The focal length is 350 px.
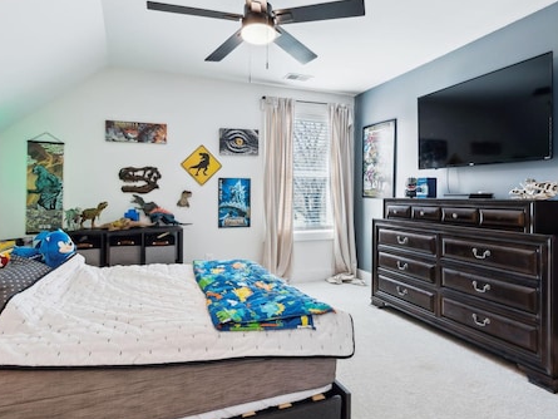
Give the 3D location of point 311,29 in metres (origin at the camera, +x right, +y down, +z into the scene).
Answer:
(0.29, -1.58, 3.05)

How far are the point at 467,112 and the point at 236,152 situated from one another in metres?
2.67

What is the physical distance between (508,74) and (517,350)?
2.10 meters

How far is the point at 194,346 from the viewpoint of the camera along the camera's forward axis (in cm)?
143

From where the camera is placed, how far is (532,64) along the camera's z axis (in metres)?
2.61

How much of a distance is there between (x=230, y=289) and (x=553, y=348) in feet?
6.69

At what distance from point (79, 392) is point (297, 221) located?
12.7 feet

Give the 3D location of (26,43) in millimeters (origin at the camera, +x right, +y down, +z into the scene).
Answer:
(-1805, -1193, 2524)

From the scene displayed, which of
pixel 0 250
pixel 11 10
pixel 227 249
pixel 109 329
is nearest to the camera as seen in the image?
pixel 109 329

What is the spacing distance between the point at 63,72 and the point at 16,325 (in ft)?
9.19

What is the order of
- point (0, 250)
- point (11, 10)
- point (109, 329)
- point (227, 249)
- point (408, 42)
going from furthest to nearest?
point (227, 249), point (408, 42), point (0, 250), point (11, 10), point (109, 329)

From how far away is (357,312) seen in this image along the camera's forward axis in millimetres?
3652

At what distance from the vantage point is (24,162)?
3789 millimetres

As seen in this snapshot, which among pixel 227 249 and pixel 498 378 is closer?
pixel 498 378

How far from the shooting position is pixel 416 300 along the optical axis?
128 inches

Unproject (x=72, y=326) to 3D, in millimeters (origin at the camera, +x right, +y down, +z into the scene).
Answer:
(-860, 486, 1494)

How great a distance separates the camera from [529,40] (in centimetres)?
281

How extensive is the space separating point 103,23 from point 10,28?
899 millimetres

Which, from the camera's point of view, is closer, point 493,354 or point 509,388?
point 509,388

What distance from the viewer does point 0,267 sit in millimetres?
2014

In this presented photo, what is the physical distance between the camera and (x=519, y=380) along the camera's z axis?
2318 mm

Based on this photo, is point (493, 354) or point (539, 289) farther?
point (493, 354)

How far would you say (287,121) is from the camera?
186 inches
